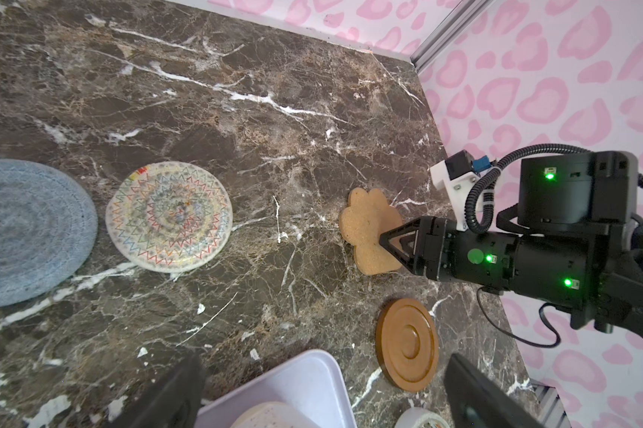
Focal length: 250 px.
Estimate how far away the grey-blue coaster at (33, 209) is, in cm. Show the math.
Physical size ≈ 10.1 cm
Edges: (34, 162), (34, 296)
Apparent size = 296 − 162 = 134 px
Depth = focal length × physical size / apparent size = 250 × 10.1 / 134 = 18.8 cm
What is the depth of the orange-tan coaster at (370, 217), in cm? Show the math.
Physical size ≈ 12.1 cm
Edges: (369, 274), (372, 190)
Apparent size = √((372 − 369)² + (274 − 190)²) = 84 px
Depth = focal length × physical size / apparent size = 250 × 12.1 / 84 = 36.0 cm
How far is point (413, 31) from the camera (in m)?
0.54
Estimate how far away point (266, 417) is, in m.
0.20
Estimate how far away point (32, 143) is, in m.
0.21
